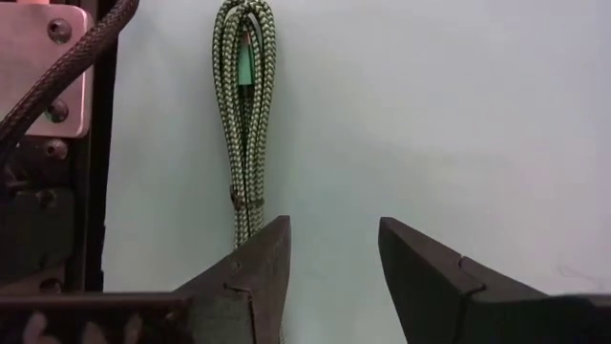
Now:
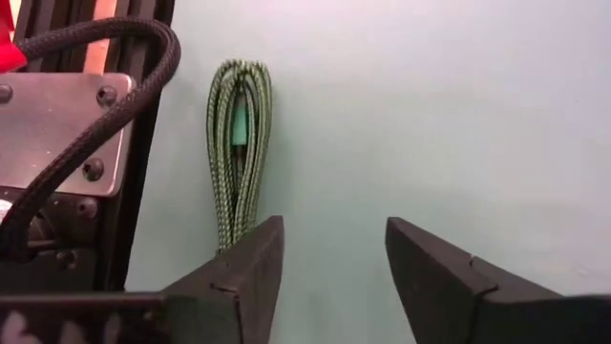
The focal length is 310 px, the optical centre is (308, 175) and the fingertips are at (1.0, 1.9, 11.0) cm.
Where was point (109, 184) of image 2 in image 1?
[77, 126]
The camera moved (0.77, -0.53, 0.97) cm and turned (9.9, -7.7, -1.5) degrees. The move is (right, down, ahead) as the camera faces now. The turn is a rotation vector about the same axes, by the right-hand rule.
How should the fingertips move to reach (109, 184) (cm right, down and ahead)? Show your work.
Same point in image 1: (77, 126)
Lens distortion: small
Without the rotation = (77, 126) rotated by (-9.9, 7.7, 1.5) degrees = (139, 177)
Parallax in x = 139 − 109 = 30 px
Pixels from centre = 139 − 308 = -169 px
Depth = (focal length × move right − pixels from centre × move ahead) ÷ parallax = (310 × 0.77 − (-169) × 0.97) ÷ 30 = (238.7 − (-163.93)) ÷ 30 = 402.63 ÷ 30 = 13.4 cm
Right of the camera = (x − centre x) × depth ÷ focal length = (109 − 308) × 13.4 ÷ 310 = -8.6 cm
Down from the camera = (y − centre y) × depth ÷ focal length = (184 − 175) × 13.4 ÷ 310 = 0.4 cm
From the fingertips = (right, down, depth) − fingertips = (-8.6, 0.4, 13.4) − (1.0, 1.9, 11.0) = (-9.6, -1.5, 2.4) cm
Would the fingertips close on that exact spot? no
